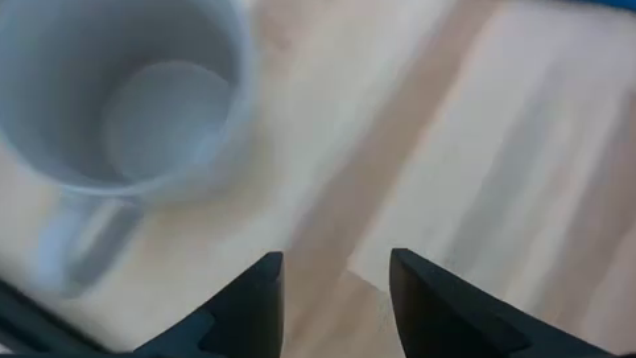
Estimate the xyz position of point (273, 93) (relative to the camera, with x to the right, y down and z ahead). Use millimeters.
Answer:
(-27, -52, 260)

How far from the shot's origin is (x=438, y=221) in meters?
0.252

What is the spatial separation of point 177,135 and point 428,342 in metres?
0.204

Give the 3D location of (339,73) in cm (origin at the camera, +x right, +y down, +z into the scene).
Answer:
(1.3, -6.4, 26.5)

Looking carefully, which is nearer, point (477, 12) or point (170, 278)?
point (170, 278)

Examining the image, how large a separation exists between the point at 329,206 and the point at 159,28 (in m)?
0.131

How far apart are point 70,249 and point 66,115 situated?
0.250 feet

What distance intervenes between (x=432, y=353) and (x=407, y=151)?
0.187m

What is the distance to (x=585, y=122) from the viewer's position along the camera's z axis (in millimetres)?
270

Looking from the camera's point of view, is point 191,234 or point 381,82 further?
point 381,82

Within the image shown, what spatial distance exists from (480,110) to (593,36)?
0.091 meters

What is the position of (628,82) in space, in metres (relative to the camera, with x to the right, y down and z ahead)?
(0.193, -0.060, 0.277)

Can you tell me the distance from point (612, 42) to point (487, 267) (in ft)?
0.547

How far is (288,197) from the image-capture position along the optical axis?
24.8 cm

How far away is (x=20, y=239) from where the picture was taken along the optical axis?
0.232 metres

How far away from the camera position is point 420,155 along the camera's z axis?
0.848 feet

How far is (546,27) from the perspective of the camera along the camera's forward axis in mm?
281

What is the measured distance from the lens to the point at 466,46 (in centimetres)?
27.4

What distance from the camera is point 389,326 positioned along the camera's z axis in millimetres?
238

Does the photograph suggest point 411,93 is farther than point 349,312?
Yes

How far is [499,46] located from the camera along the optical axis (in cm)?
27.6
